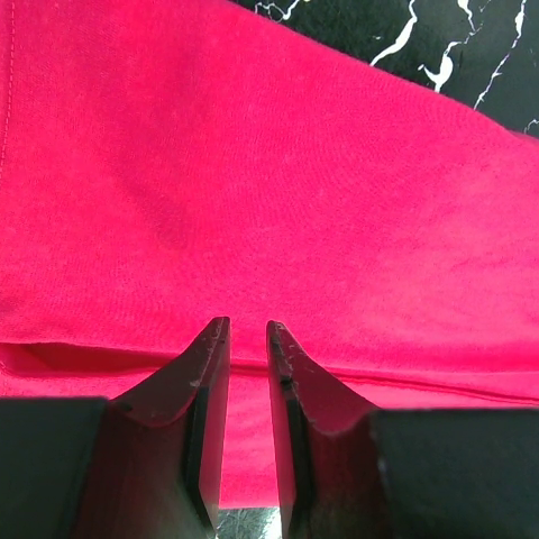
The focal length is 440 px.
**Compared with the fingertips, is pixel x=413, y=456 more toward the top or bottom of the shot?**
Bottom.

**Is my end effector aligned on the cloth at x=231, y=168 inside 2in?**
Yes.

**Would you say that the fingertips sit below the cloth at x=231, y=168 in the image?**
Yes.

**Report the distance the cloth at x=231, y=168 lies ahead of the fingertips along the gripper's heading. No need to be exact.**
Around 2in.

